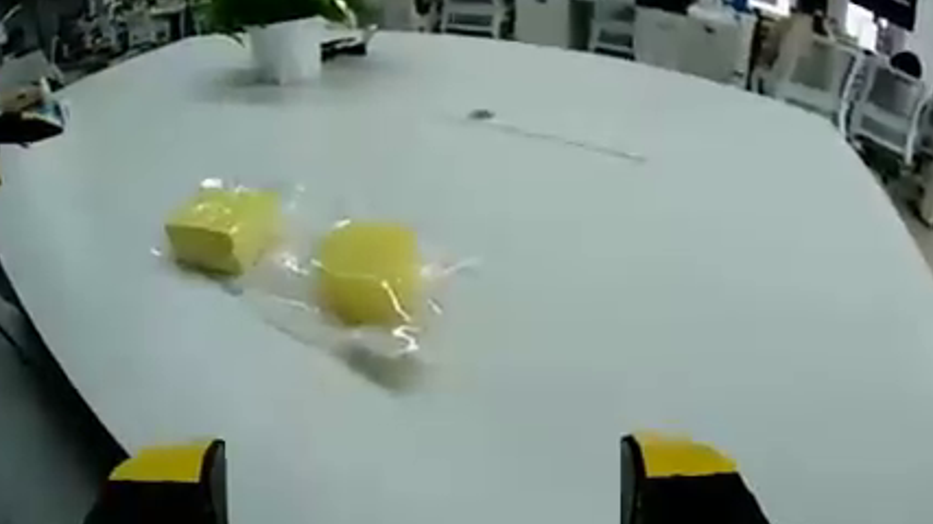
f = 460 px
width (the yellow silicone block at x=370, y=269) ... 6.9 cm
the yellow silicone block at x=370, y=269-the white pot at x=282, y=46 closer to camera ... the yellow silicone block
